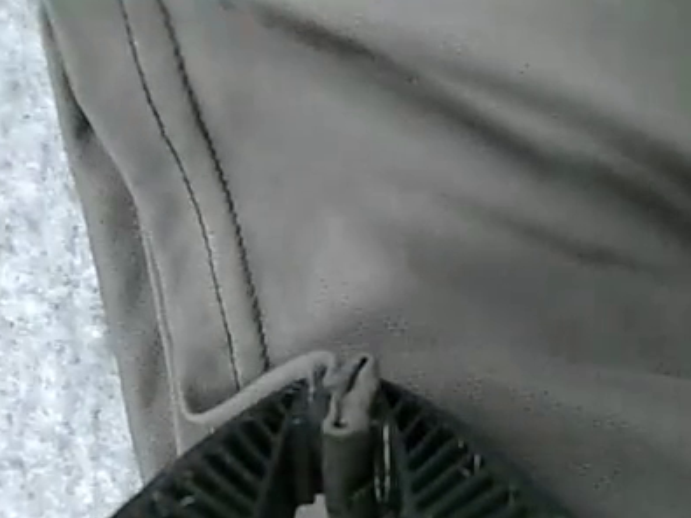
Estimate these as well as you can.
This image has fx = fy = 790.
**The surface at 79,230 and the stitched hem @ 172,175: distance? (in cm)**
approximately 3.6 centimeters

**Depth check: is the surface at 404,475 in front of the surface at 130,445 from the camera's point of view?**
yes

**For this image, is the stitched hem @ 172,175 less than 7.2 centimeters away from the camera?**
no

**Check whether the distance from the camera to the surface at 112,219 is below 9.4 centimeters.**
no

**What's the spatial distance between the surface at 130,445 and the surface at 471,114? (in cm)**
approximately 10.3 centimeters

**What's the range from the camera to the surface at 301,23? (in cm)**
approximately 15.8 centimeters

